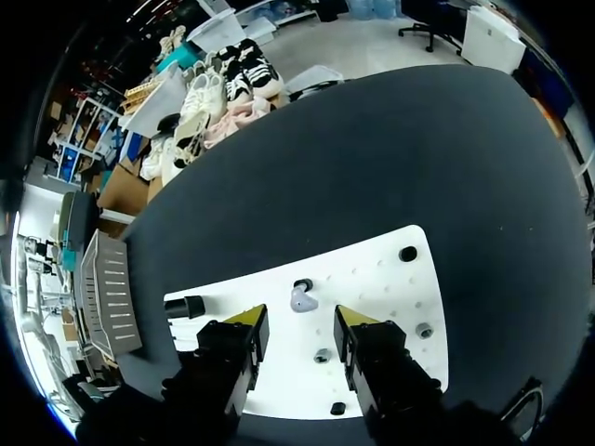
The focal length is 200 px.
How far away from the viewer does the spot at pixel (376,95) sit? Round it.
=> 16 centimeters
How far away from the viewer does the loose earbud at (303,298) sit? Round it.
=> 12 centimeters
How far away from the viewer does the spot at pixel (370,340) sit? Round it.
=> 7 centimeters
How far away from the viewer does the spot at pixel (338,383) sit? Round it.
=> 13 centimeters
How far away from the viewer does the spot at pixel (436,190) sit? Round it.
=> 13 centimeters
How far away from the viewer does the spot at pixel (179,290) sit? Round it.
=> 21 centimeters
